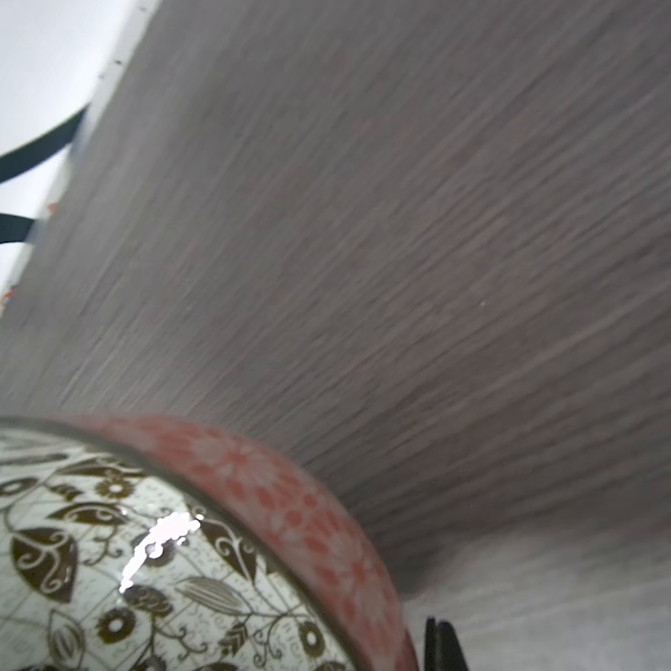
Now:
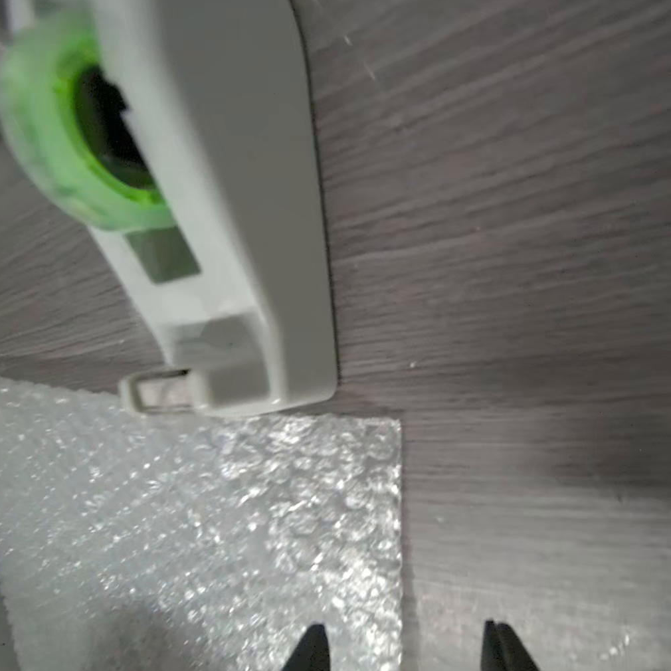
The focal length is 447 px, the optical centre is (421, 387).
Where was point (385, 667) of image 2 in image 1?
out of view
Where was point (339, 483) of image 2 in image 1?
out of view
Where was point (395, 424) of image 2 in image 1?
out of view
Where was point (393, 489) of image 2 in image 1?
out of view
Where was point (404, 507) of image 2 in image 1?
out of view
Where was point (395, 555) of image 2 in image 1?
out of view
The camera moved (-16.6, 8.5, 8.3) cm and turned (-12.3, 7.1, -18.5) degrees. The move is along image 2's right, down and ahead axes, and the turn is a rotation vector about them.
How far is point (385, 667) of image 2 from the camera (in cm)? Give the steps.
Match in image 1: out of view, so can't triangulate
Estimated depth ≈ 16.1 cm
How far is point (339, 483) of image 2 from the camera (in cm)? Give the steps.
Match in image 1: out of view, so can't triangulate
Estimated depth ≈ 15.4 cm
